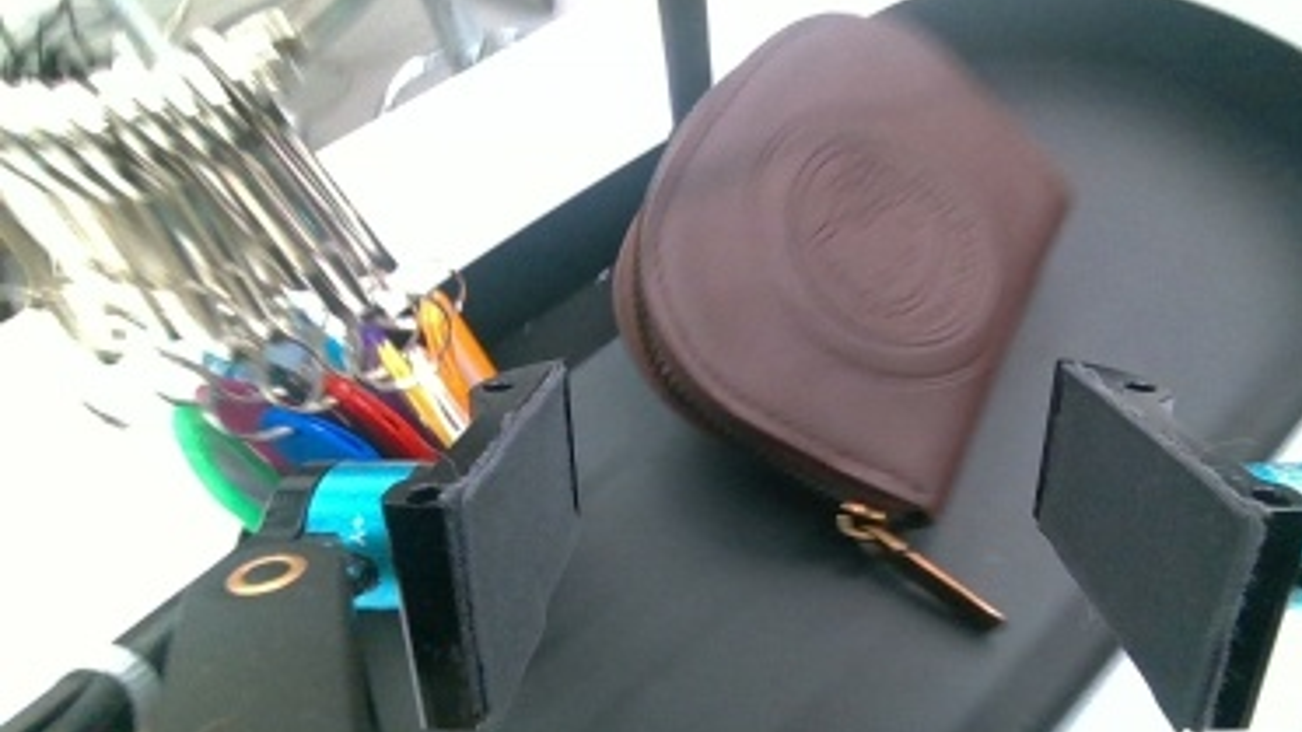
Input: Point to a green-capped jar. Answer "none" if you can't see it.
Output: none
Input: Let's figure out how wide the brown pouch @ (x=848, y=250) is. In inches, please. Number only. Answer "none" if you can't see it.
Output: 3.3
